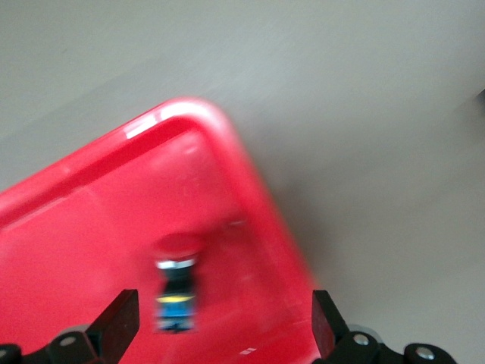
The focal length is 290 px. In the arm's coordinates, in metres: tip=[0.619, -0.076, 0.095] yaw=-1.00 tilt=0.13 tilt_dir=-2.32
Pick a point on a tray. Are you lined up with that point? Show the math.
Tray: pixel (91, 220)
Going straight down, the gripper lands at: (229, 232)
Gap right in the picture ≈ -0.118 m
Gap up in the picture ≈ 0.015 m
Picture right, in the arm's axes = (cos(yaw), sin(yaw)) = (cos(-1.00), sin(-1.00)) = (0.540, -0.841)
Picture up, in the arm's axes = (-sin(yaw), cos(yaw)) = (0.841, 0.540)
Move = gap right * picture right + gap up * picture up = -0.118 * (0.540, -0.841) + 0.015 * (0.841, 0.540) = (-0.051, 0.107) m
Goal = tip + move = (0.619, -0.076) + (-0.051, 0.107) = (0.568, 0.031) m
Distance to move = sqrt((-0.051)^2 + 0.107^2) = 0.119 m
Lined up (within 0.02 m)? 0.119 >= 0.02, so no
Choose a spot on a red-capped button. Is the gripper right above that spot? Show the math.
Red-capped button: pixel (176, 281)
Going straight down, the gripper lands at: (229, 232)
Gap right in the picture ≈ -0.046 m
Gap up in the picture ≈ -0.036 m
Picture right, in the arm's axes = (cos(yaw), sin(yaw)) = (cos(-1.00), sin(-1.00)) = (0.540, -0.841)
Picture up, in the arm's axes = (-sin(yaw), cos(yaw)) = (0.841, 0.540)
Move = gap right * picture right + gap up * picture up = -0.046 * (0.540, -0.841) + (-0.036) * (0.841, 0.540) = (-0.055, 0.019) m
Goal = tip + move = (0.619, -0.076) + (-0.055, 0.019) = (0.564, -0.057) m
Distance to move = sqrt((-0.055)^2 + 0.019^2) = 0.058 m
Lined up (within 0.02 m)? 0.058 >= 0.02, so no
